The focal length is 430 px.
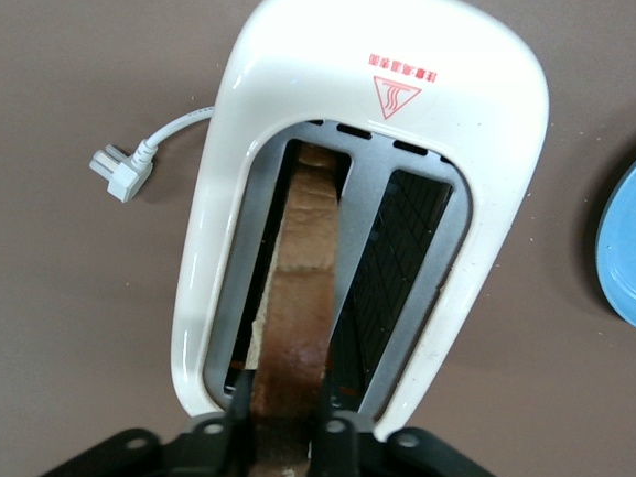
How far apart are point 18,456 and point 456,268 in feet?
1.694

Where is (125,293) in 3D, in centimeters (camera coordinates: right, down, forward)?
(-16.8, 4.8, 36.8)

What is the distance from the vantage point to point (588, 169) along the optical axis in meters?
0.321

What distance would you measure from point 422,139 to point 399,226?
5.5 cm

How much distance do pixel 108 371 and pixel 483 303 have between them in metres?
0.351

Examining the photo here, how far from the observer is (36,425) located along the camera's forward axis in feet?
1.419

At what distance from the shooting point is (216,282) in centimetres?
17.8

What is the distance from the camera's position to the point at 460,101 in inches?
5.83

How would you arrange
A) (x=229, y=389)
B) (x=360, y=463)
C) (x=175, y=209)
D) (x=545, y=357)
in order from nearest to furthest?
(x=360, y=463) < (x=229, y=389) < (x=175, y=209) < (x=545, y=357)

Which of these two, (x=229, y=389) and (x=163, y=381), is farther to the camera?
(x=163, y=381)

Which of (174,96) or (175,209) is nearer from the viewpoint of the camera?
(174,96)

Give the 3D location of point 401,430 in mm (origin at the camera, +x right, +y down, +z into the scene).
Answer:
(22, 51, 115)

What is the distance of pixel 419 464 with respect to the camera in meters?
0.101

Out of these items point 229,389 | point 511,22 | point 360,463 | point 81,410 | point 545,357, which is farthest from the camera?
point 81,410

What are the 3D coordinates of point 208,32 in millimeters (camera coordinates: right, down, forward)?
(-74, -140, 285)

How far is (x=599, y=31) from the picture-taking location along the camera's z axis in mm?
284

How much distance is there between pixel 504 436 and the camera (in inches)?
16.96

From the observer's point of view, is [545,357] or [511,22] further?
[545,357]

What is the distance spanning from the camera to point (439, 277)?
0.180m

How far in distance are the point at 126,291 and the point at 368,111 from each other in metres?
0.299

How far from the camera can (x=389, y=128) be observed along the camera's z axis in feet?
0.500

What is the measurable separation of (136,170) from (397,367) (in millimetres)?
223

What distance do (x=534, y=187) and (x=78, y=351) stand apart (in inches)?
16.54
